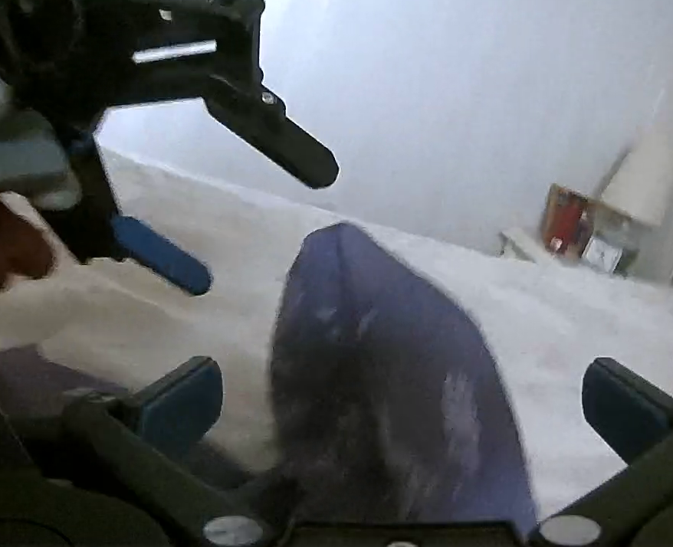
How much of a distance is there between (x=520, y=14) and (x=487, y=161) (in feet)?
1.406

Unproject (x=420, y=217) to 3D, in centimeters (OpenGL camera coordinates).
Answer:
(23.2, 15.4, -156.6)

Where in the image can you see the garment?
(389, 342)

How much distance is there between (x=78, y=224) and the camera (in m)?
0.245

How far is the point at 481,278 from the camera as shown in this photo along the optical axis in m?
0.818

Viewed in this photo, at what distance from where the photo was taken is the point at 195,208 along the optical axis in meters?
0.693

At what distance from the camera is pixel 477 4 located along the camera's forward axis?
135.8 cm

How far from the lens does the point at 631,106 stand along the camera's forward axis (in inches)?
60.43

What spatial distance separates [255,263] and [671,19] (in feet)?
5.262

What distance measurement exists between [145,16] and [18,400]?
256 millimetres

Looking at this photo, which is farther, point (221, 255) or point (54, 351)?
point (221, 255)

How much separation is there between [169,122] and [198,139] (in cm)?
8.5

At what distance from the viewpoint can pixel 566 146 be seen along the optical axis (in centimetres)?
155.8

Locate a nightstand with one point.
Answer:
[520,244]

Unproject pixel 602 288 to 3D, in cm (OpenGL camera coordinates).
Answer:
(47.7, -3.1, -95.0)

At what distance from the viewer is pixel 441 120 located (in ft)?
4.821

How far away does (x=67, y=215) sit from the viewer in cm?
24.0

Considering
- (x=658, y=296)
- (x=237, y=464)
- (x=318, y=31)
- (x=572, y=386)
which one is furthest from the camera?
(x=318, y=31)

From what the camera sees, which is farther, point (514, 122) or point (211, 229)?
point (514, 122)
